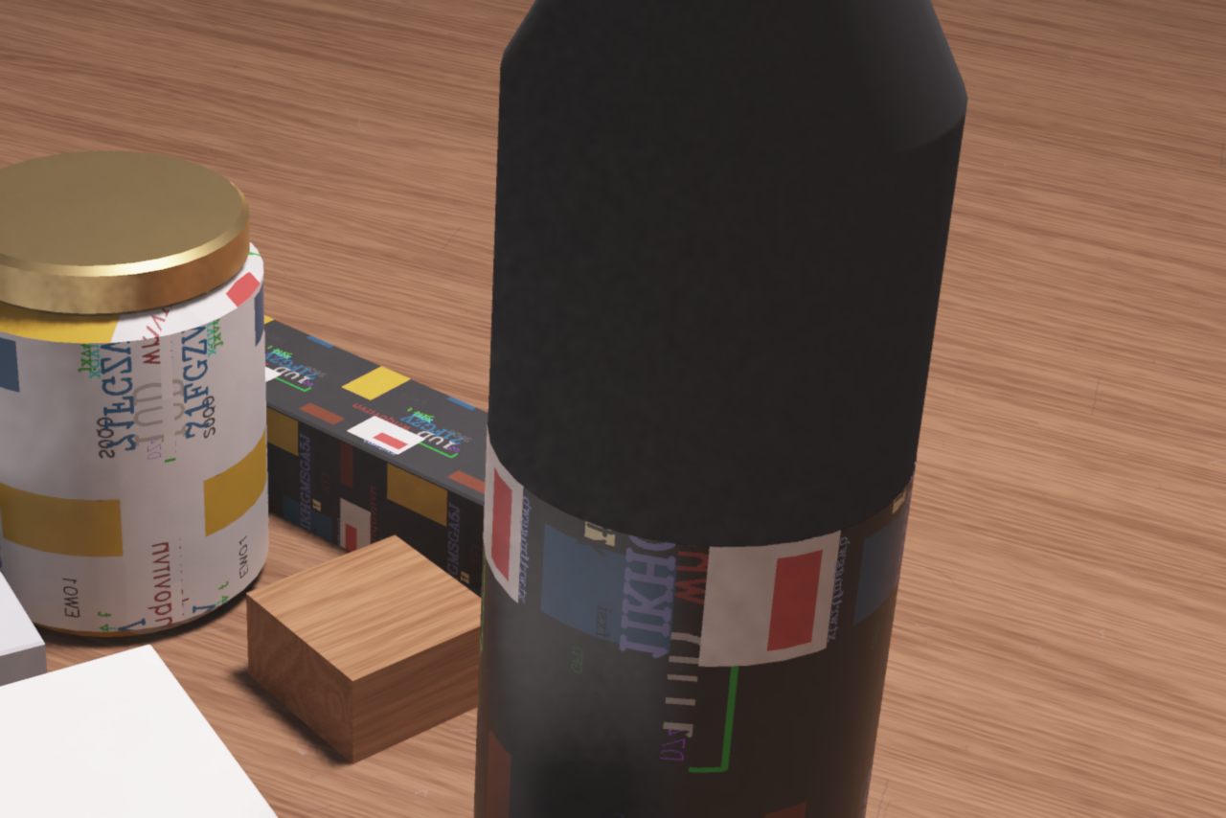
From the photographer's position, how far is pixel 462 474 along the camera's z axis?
66.1cm

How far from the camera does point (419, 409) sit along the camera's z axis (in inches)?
27.32

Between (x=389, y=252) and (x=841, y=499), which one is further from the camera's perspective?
(x=389, y=252)

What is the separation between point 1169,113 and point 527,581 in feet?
2.318

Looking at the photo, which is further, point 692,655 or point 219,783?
point 219,783

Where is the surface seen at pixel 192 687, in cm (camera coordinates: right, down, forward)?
(-11.8, 7.8, 62.9)

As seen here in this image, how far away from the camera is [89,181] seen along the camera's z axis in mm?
637

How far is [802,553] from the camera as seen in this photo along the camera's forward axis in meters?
0.426

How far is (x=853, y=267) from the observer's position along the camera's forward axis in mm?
399

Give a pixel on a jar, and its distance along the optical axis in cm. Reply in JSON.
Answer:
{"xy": [129, 392], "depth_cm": 60.4}

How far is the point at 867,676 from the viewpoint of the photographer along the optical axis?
1.506ft

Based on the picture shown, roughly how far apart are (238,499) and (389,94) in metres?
0.421

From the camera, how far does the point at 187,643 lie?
2.124 ft

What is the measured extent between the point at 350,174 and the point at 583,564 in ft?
1.783

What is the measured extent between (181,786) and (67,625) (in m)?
0.167

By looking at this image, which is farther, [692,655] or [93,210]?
[93,210]

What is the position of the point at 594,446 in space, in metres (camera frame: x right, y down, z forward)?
(-0.003, 0.007, 0.418)

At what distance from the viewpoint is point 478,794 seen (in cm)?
49.3
